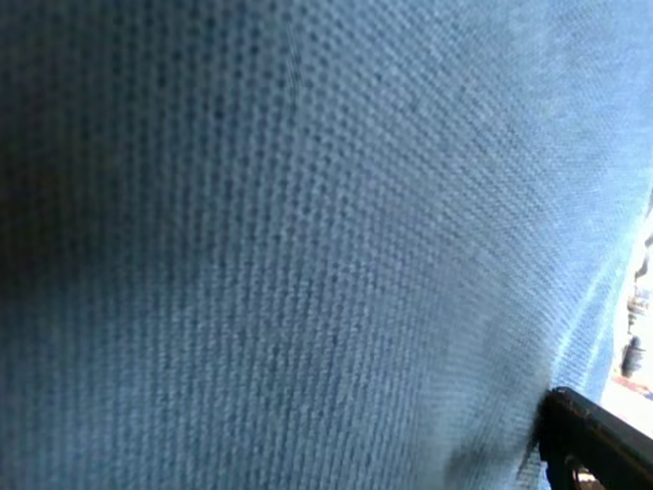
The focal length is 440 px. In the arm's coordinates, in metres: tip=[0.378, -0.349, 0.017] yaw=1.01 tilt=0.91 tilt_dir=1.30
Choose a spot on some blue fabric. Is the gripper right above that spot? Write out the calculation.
Blue fabric: pixel (294, 202)
Where the gripper would land: (371, 402)
Gap right in the picture ≈ -0.027 m
Gap up in the picture ≈ 0.047 m
Picture right, in the arm's axes = (cos(yaw), sin(yaw)) = (cos(1.01), sin(1.01)) = (0.532, 0.847)
Picture up, in the arm's axes = (-sin(yaw), cos(yaw)) = (-0.847, 0.532)
Move = gap right * picture right + gap up * picture up = -0.027 * (0.532, 0.847) + 0.047 * (-0.847, 0.532) = (-0.054, 0.002) m
Goal = tip + move = (0.378, -0.349) + (-0.054, 0.002) = (0.324, -0.347) m
Distance to move = sqrt((-0.054)^2 + 0.002^2) = 0.054 m
Lined up (within 0.02 m)? 0.054 >= 0.02, so no
